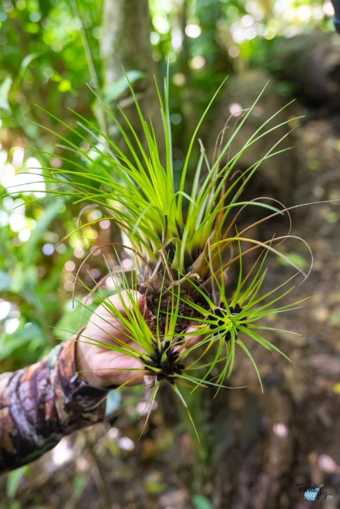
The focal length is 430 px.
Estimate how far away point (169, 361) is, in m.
0.412
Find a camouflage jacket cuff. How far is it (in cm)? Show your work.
Location: (75, 382)
Opposite edges: (60, 348), (98, 419)
Apparent size = √((98 − 60)² + (419 − 348)²) = 81 px
Physical size ≈ 10.5 cm
Depth = focal length × physical size ÷ apparent size = 430 × 10.5 ÷ 81 = 55.7 cm
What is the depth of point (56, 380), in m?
0.563
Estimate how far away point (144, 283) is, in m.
0.427
